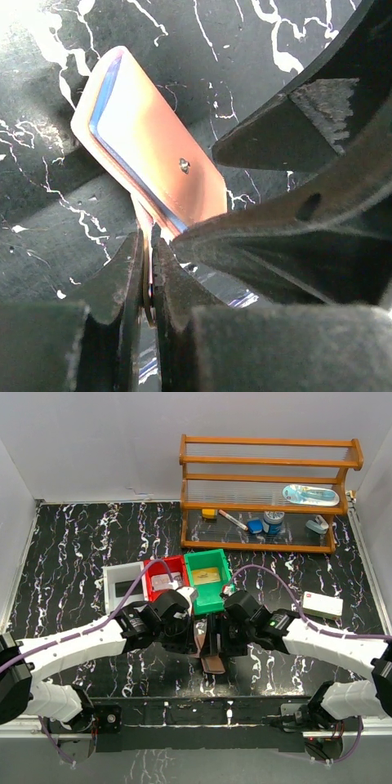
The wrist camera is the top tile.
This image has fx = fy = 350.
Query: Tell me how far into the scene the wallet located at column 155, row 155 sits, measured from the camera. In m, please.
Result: around 0.166 m
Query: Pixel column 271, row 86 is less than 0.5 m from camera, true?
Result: yes
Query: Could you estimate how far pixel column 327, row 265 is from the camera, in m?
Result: around 0.124 m
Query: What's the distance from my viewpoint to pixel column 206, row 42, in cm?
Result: around 21.9 cm
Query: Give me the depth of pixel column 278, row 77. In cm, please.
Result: around 26.0 cm
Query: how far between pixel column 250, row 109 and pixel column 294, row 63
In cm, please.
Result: around 4.8 cm
